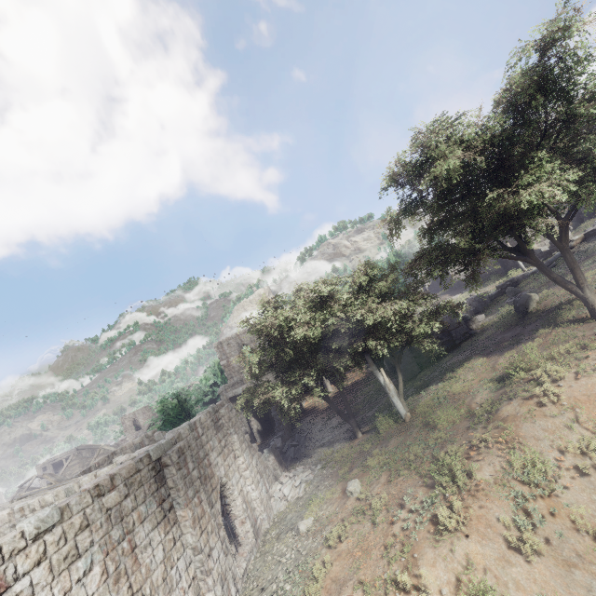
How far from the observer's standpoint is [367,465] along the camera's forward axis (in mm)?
13891

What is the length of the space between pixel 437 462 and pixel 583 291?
10.2 meters

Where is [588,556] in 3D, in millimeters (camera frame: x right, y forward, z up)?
(6924, 7113, -6169)

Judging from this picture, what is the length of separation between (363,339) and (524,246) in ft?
29.3

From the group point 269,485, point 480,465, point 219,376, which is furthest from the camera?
point 219,376

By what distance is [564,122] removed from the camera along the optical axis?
11828 millimetres

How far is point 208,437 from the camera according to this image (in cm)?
1358

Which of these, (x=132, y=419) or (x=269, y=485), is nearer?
(x=269, y=485)

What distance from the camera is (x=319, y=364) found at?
16766mm

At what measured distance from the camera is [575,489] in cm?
833

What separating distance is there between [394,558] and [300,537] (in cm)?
519

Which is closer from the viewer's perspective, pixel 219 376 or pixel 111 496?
pixel 111 496

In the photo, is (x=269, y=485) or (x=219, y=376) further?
(x=219, y=376)

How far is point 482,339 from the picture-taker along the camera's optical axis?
1883 cm

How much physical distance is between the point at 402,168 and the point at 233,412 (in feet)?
50.3

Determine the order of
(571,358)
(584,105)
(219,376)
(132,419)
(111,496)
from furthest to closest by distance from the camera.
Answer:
1. (132,419)
2. (219,376)
3. (584,105)
4. (571,358)
5. (111,496)

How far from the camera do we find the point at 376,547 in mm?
8805

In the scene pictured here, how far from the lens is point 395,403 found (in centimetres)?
1507

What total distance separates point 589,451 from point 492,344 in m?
8.95

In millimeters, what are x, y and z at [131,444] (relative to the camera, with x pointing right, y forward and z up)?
(-11496, 20609, -10144)

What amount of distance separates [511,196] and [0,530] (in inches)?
884

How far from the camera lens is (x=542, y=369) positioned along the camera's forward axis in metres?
11.4

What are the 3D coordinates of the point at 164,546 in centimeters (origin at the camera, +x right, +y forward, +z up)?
(-395, 881, -734)
